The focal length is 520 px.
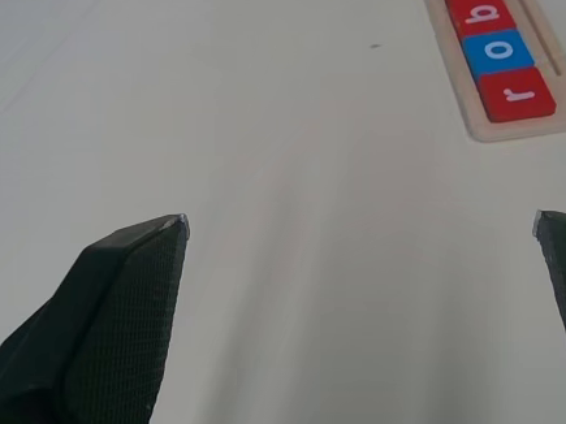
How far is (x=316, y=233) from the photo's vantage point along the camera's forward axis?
0.763ft

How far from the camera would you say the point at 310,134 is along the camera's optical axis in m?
0.264

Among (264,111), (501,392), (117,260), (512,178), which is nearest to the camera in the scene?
(117,260)

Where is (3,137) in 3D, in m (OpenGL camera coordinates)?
(-0.168, 0.045, -0.317)

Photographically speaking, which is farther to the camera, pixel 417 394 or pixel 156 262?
pixel 417 394

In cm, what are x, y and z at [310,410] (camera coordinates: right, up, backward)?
(1.0, -7.4, -19.3)

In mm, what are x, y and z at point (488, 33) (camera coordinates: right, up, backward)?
(112, 97, -265)

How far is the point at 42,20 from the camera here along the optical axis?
1.252ft

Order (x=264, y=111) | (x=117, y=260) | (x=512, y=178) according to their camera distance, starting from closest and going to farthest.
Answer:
1. (x=117, y=260)
2. (x=512, y=178)
3. (x=264, y=111)

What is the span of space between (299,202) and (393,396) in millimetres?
96

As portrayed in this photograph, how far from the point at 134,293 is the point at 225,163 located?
0.624 ft

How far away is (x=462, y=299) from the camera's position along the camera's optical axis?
0.664 ft

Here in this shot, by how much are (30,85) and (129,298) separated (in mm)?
313

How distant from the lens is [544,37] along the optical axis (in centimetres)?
26.4

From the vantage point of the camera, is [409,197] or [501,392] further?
[409,197]

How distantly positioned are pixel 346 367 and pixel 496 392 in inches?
2.17

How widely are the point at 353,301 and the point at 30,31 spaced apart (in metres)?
0.316

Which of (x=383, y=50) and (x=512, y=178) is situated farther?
(x=383, y=50)

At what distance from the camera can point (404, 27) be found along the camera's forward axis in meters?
0.291

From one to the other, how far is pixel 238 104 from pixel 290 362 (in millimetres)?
147

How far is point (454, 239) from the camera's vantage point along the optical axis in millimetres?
216

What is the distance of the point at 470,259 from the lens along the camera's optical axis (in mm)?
210

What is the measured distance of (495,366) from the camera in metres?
0.186
